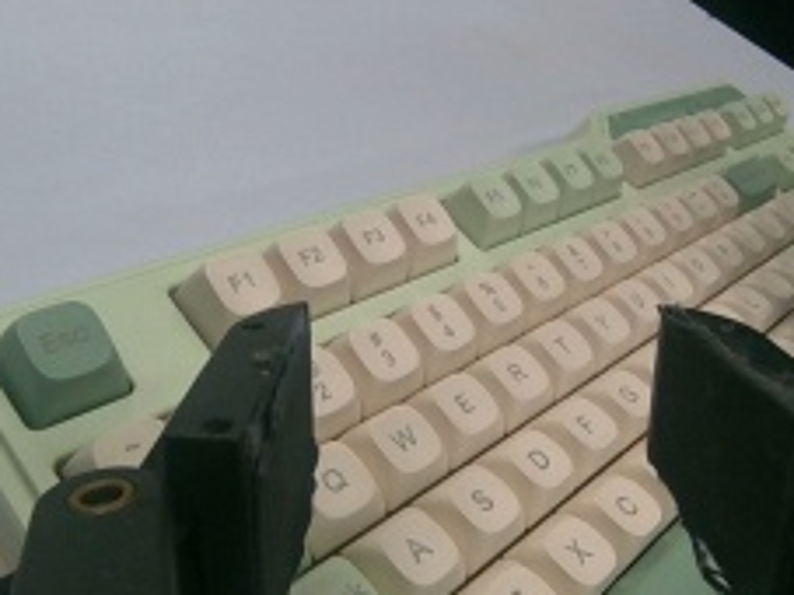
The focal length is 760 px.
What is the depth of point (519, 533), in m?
0.152
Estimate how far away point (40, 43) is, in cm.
25.7
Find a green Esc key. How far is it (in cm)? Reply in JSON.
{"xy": [61, 376], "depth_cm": 12.9}
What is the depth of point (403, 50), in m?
0.346
